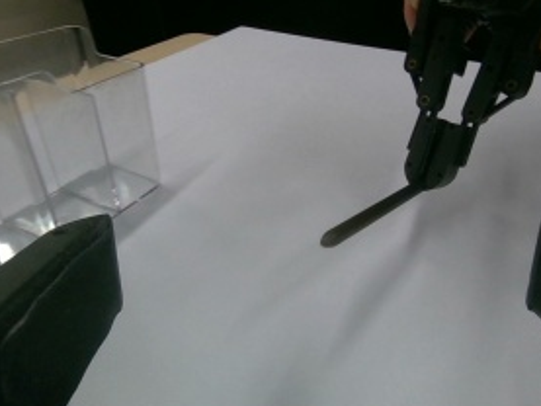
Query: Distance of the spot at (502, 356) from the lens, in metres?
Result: 0.192 m
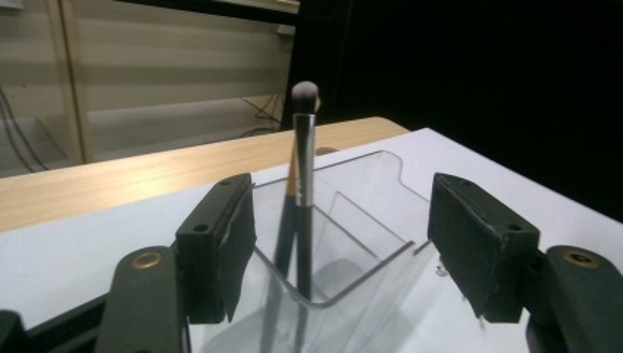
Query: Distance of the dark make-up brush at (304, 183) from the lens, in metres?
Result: 0.139 m
